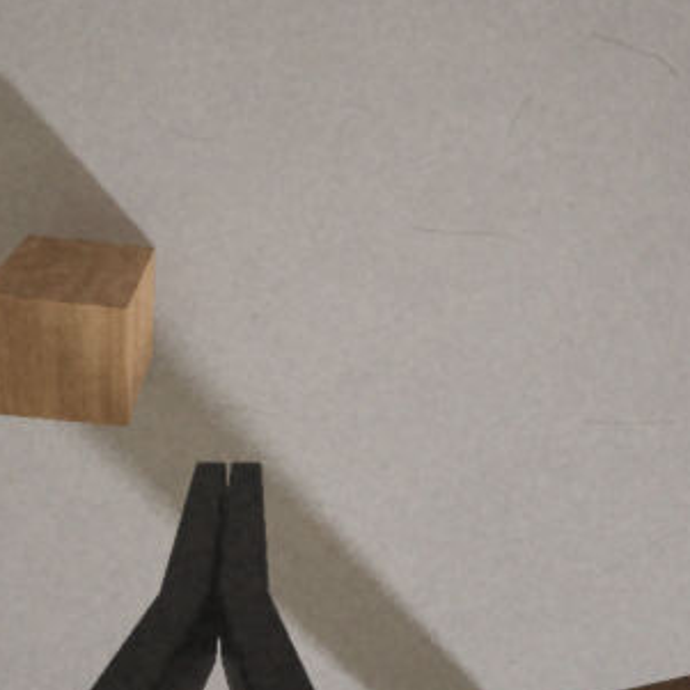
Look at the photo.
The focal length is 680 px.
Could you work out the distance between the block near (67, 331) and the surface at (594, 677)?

It comes to 34.3 centimeters.

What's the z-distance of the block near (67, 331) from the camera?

The depth is 21.2 centimeters.

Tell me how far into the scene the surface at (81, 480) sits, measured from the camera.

30.8 centimeters.

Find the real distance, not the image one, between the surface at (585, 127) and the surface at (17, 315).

Best guess: 20.0 centimeters.

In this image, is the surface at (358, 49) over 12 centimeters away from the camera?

yes

